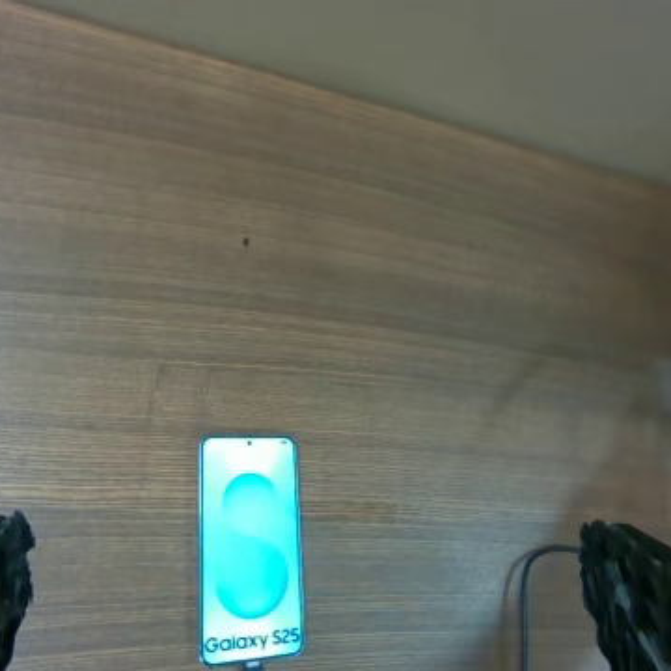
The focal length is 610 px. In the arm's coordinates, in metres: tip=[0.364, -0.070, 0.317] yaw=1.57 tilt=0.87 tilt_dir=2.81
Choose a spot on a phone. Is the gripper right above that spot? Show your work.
Phone: pixel (250, 534)
Spot straight below the gripper: (131, 554)
Error right in the picture ≈ 0.076 m
Error up in the picture ≈ 0.014 m
Picture right, in the arm's axes = (cos(yaw), sin(yaw)) = (cos(1.57), sin(1.57)) = (0.001, 1.000)
Picture up, in the arm's axes = (-sin(yaw), cos(yaw)) = (-1.000, 0.001)
Move = error right × picture right + error up × picture up = 0.076 × (0.001, 1.000) + 0.014 × (-1.000, 0.001) = (-0.014, 0.076) m
Goal = tip + move = (0.364, -0.070) + (-0.014, 0.076) = (0.350, 0.006) m
Length of the move = √((-0.014)² + 0.076²) = 0.077 m
Lined up (within 0.02 m)? 0.077 ≥ 0.02, so no
